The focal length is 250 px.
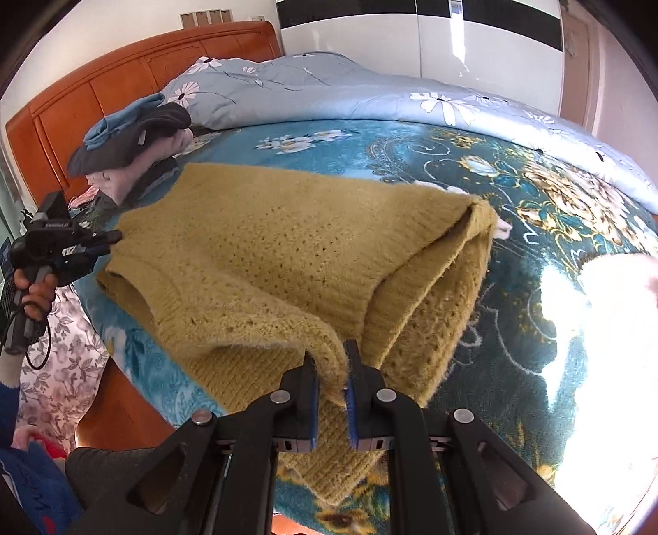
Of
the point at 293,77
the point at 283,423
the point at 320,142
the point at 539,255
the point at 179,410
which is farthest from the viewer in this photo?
the point at 293,77

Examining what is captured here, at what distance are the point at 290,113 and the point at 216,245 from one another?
0.591 m

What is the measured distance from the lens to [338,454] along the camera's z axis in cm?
10.5

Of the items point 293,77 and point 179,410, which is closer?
point 179,410

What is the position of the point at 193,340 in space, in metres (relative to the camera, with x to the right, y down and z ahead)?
(-0.080, 0.036, 0.132)

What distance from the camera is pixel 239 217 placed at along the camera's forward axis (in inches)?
9.15

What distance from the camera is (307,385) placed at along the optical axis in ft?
0.276

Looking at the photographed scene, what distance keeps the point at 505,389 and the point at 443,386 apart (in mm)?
45

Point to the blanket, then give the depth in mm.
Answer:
(513,329), 145 mm

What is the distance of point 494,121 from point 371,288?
571 millimetres

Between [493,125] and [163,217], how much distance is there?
666 millimetres

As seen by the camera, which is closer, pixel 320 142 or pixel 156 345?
pixel 156 345

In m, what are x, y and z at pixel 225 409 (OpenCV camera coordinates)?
(-0.063, 0.079, 0.132)

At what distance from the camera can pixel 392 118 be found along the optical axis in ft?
1.643

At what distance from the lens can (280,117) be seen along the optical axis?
614 millimetres

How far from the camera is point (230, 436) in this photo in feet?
0.205

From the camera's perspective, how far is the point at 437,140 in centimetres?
40.1

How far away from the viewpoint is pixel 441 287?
150mm
